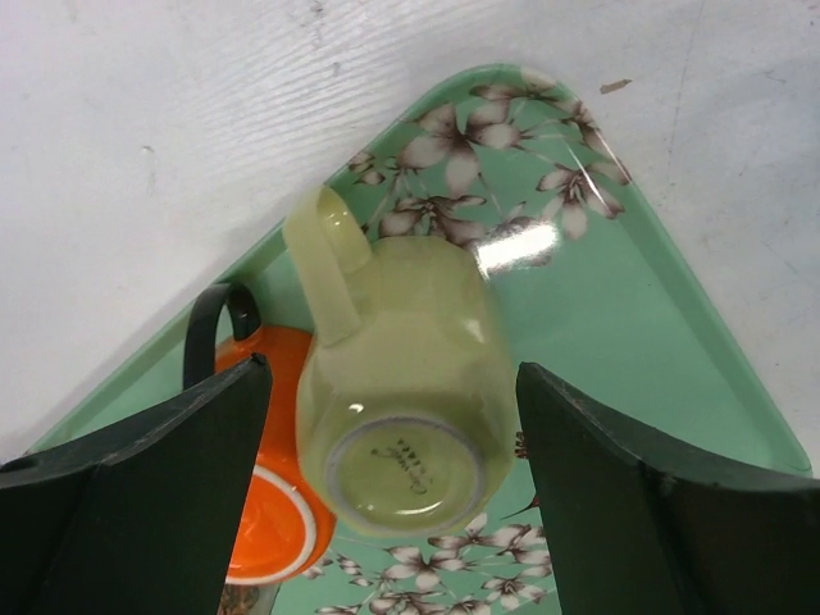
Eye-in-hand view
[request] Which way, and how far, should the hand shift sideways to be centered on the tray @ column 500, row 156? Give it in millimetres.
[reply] 43 to the right
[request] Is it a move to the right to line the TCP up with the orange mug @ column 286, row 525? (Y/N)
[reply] N
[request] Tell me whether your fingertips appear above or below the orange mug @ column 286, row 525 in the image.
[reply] above
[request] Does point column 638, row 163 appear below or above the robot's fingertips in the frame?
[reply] above
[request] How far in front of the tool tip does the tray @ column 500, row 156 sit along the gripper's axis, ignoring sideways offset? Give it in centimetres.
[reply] 10.6
